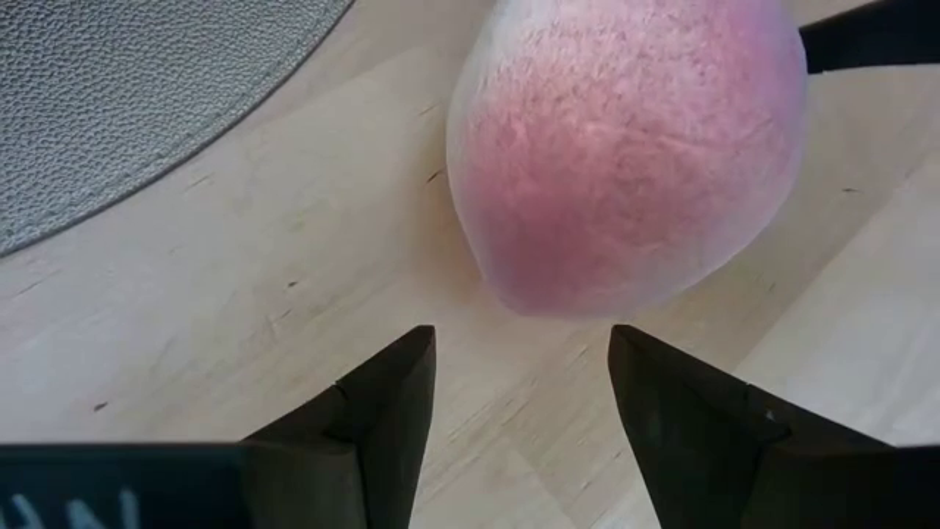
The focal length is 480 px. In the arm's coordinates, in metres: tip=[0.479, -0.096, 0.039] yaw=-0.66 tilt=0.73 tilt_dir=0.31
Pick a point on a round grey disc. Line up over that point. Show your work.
Round grey disc: pixel (135, 75)
Going straight down, the gripper lands at: (464, 356)
Gap right in the image ~ -0.087 m
Gap up in the image ~ 0.064 m
Image right, in the arm's axes = (cos(yaw), sin(yaw)) = (cos(-0.66), sin(-0.66)) = (0.790, -0.613)
Image up, in the arm's axes = (-sin(yaw), cos(yaw)) = (0.613, 0.790)
Move = gap right * image right + gap up * image up = -0.087 * (0.790, -0.613) + 0.064 * (0.613, 0.790) = (-0.029, 0.104) m
New position = tip + move = (0.479, -0.096) + (-0.029, 0.104) = (0.450, 0.008) m
Distance to move = sqrt((-0.029)**2 + 0.104**2) = 0.108 m
Lined up before moving (within 0.02 m)? 0.108 >= 0.02, so no
